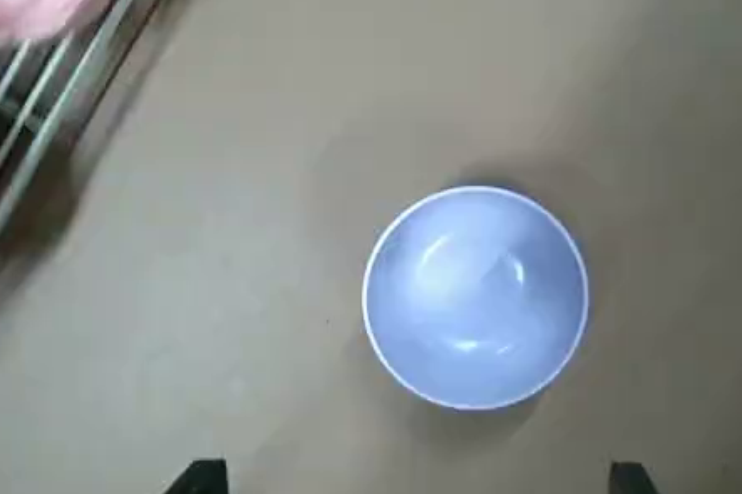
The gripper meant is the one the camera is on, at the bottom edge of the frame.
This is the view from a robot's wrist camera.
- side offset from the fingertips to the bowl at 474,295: Right: 0.016 metres.
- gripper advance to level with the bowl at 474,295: 0.288 metres.
